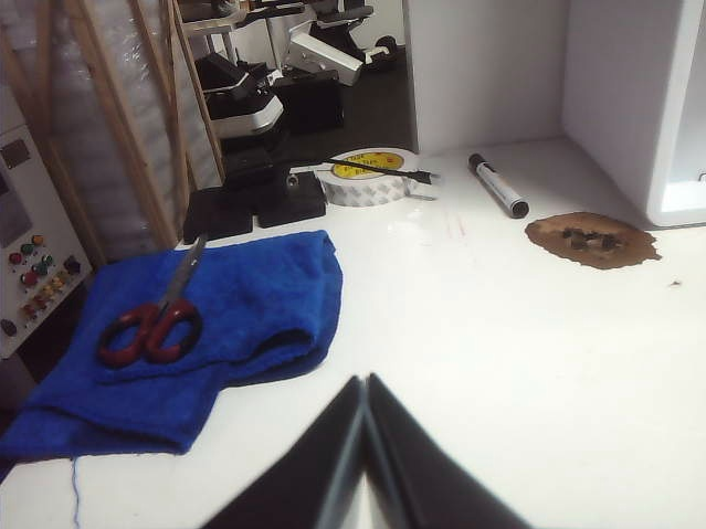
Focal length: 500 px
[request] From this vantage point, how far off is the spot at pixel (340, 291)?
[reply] About 439 mm.
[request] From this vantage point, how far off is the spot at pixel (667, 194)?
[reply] About 440 mm.
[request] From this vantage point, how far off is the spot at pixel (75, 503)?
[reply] About 300 mm.
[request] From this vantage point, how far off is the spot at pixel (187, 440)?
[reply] About 320 mm.
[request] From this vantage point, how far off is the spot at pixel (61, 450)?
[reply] About 330 mm.
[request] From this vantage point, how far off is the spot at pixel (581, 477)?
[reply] About 260 mm.
